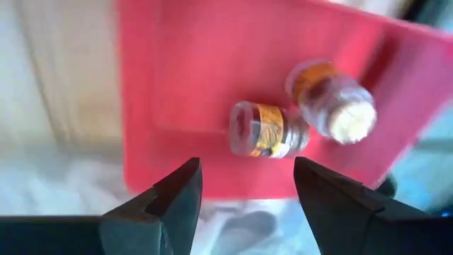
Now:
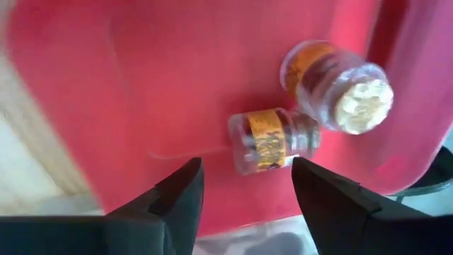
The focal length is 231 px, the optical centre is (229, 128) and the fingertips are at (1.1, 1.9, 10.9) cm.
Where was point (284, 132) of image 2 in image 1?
[283, 127]
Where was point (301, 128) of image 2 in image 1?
[295, 129]
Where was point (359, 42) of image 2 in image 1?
[354, 73]
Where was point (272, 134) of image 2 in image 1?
[276, 124]
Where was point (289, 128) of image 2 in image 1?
[287, 126]
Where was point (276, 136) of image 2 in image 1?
[279, 126]
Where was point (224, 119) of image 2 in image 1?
[231, 106]
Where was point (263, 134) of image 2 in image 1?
[269, 122]
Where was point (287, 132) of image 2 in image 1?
[285, 128]
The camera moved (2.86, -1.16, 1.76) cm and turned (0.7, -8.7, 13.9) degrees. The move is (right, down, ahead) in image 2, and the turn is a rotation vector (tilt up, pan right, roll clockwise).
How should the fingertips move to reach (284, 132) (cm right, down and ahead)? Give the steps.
Same point in image 1: (283, 127)
Lens distortion: small
With the camera's turn undone = (283, 127) rotated by (-0.7, 8.7, -13.9) degrees = (320, 112)
Shift in x = 320 - 284 = 36 px
Pixels from centre = 320 - 229 = 91 px
Depth = (focal length * move right - pixels from centre * move ahead) / shift = (231 * 2.86 - 91 * 1.76) / 36 = (660.66 - 160.16) / 36 = 500.5 / 36 = 13.9 cm
Right of the camera = (x - centre x) * depth / focal length = (284 - 229) * 13.9 / 231 = 3.3 cm
Down from the camera = (y - centre y) * depth / focal length = (132 - 128) * 13.9 / 231 = 0.2 cm
Offset = (right, down, depth) - fingertips = (3.3, 0.2, 13.9) - (1.1, 1.9, 10.9) = (2.2, -1.7, 3.0) cm
Between the fingers? no
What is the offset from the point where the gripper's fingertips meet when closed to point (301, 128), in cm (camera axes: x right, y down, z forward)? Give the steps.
Same point in image 1: (295, 129)
Lens distortion: small
With the camera's turn undone = (295, 129) rotated by (-0.7, 8.7, -13.9) degrees = (333, 111)
Shift in x = 333 - 301 = 32 px
Pixels from centre = 333 - 229 = 104 px
Depth = (focal length * move right - pixels from centre * move ahead) / shift = (231 * 2.86 - 104 * 1.76) / 32 = (660.66 - 183.04) / 32 = 477.62 / 32 = 14.9 cm
Right of the camera = (x - centre x) * depth / focal length = (301 - 229) * 14.9 / 231 = 4.6 cm
Down from the camera = (y - centre y) * depth / focal length = (128 - 128) * 14.9 / 231 = 0.0 cm
Offset = (right, down, depth) - fingertips = (4.6, 0.0, 14.9) - (1.1, 1.9, 10.9) = (3.5, -1.9, 4.0) cm
Between the fingers? no
